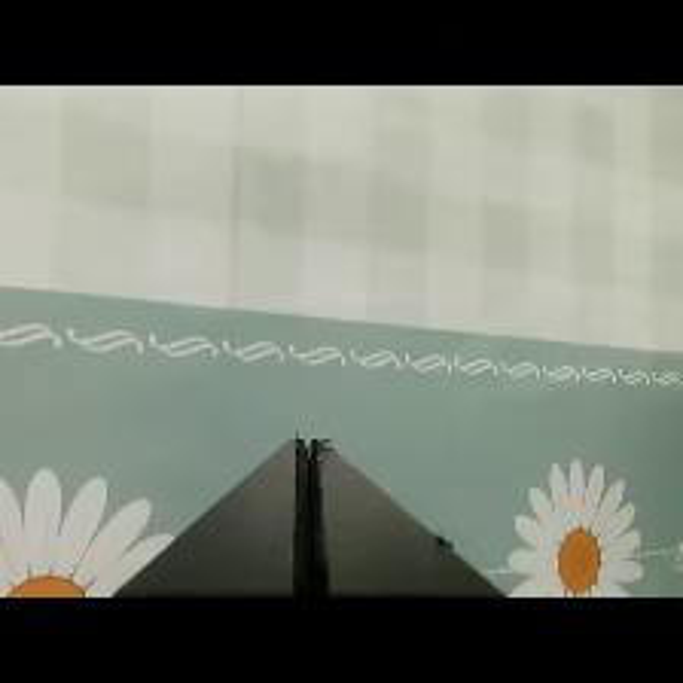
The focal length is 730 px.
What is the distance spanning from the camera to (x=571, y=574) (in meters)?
0.447

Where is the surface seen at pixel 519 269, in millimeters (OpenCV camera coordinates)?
(122, -51, 443)

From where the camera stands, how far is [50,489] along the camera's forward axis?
29.6cm

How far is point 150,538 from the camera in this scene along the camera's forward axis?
0.316 m

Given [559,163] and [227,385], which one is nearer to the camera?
[227,385]

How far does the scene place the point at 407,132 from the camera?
0.405m

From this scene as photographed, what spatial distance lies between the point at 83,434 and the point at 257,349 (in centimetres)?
8.9

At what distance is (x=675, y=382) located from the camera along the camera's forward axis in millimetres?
514

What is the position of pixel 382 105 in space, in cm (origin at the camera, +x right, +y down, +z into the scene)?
(3.5, -13.5, 39.7)

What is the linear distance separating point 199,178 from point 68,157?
0.193ft

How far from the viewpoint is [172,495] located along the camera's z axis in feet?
1.057

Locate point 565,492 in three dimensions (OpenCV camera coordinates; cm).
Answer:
(15.1, 8.5, 44.9)

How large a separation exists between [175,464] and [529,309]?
0.239 metres

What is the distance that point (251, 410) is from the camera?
34.5cm

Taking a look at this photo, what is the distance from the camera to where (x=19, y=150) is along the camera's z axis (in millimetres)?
299

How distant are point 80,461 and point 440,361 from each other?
0.656ft

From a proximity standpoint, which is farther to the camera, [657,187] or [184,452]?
[657,187]

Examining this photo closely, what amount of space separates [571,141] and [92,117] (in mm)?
308

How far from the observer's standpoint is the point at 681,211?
531mm

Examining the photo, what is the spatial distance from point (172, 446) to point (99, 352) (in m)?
0.052
